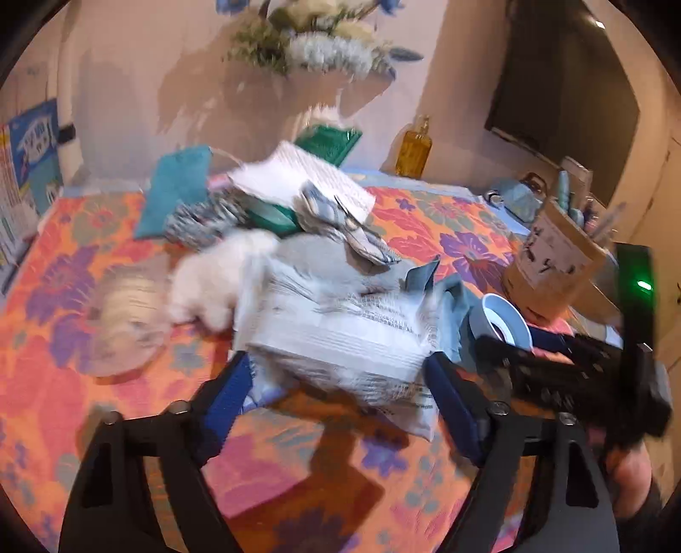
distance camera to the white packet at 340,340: 113 millimetres
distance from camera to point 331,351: 111 millimetres
